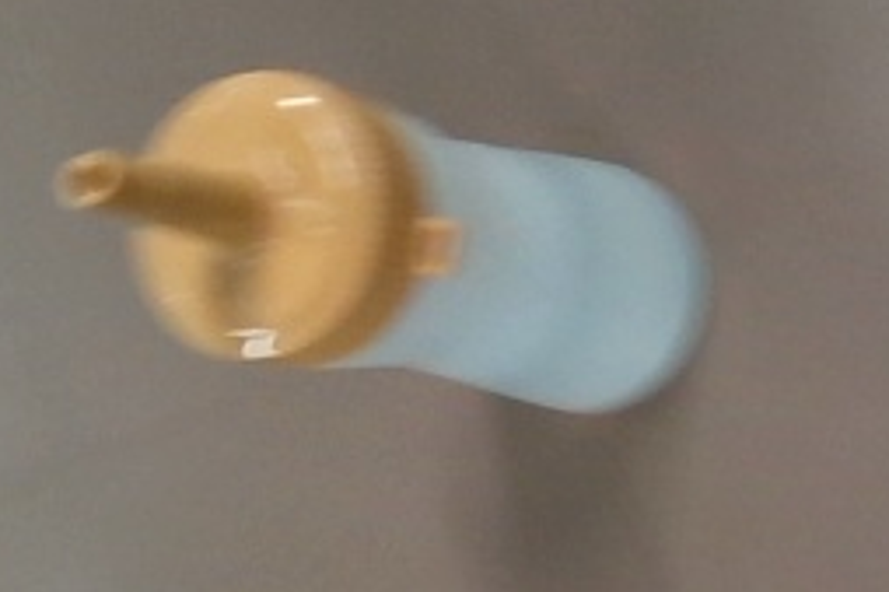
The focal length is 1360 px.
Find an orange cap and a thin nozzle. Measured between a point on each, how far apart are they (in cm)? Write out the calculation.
Orange cap: pixel (285, 236), depth ~ 24.9 cm
Thin nozzle: pixel (183, 197), depth ~ 23.9 cm
Offset in the image plane ~ 1.7 cm
Depth offset = 24.9 - 23.9 = 1.0 cm
Distance = sqrt(offset in the image plane**2 + depth offset**2) = sqrt(1.7**2 + 1.0**2) = 2.0 cm
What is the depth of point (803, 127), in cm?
36.7
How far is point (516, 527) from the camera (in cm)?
39.4
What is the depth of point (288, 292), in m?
0.245
